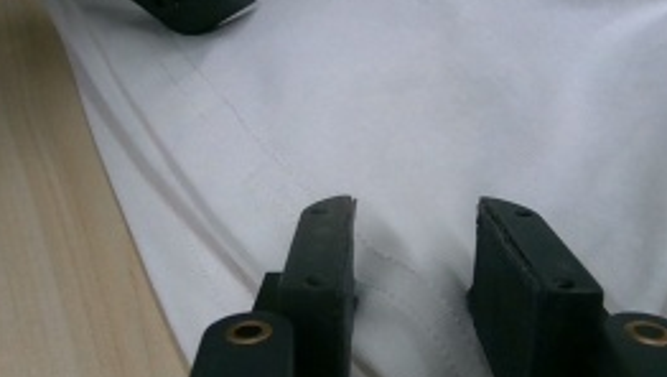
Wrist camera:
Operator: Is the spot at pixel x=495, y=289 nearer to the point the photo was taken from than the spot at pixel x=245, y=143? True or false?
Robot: true
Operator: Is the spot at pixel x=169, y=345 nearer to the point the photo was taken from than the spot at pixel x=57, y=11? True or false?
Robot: true
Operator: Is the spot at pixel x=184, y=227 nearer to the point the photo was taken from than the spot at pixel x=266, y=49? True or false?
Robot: true
